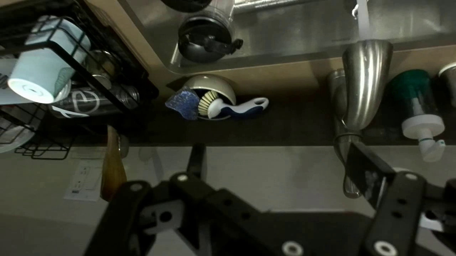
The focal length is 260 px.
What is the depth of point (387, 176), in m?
0.12
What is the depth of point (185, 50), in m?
0.49
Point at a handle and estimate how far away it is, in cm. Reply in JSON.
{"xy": [246, 110], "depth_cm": 57.0}
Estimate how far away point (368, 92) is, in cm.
28.5
